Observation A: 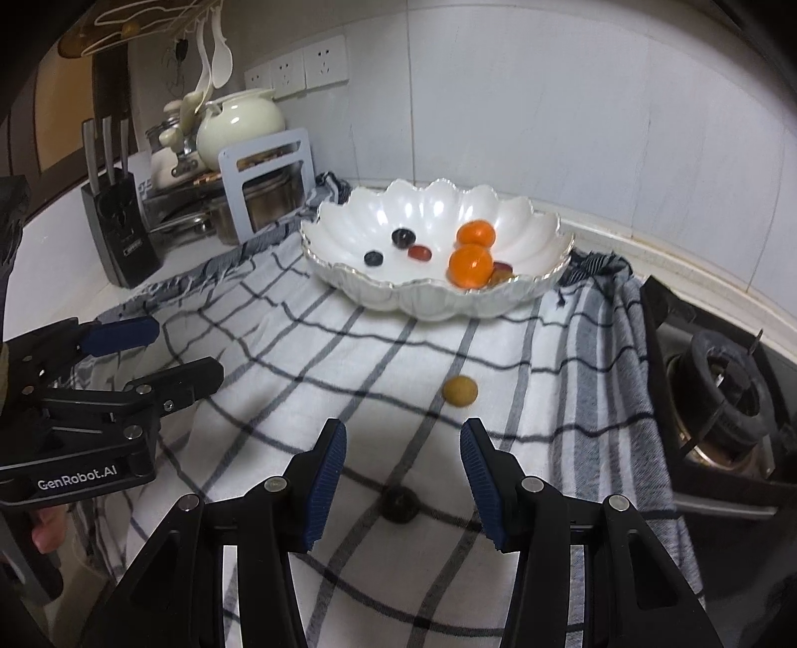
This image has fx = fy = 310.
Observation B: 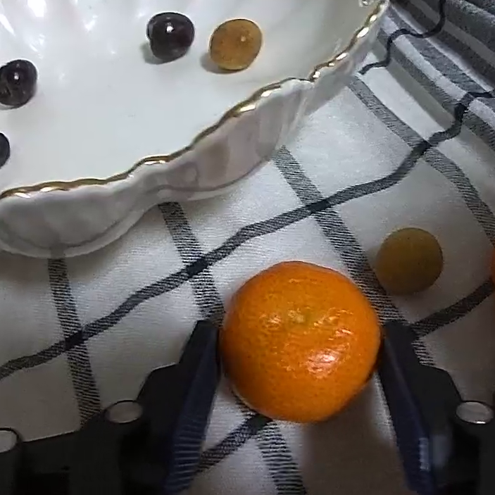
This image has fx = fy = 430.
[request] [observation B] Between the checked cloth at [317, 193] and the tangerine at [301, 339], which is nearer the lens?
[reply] the tangerine
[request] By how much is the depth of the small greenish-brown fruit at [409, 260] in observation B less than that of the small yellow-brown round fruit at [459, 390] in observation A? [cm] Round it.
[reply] 6 cm
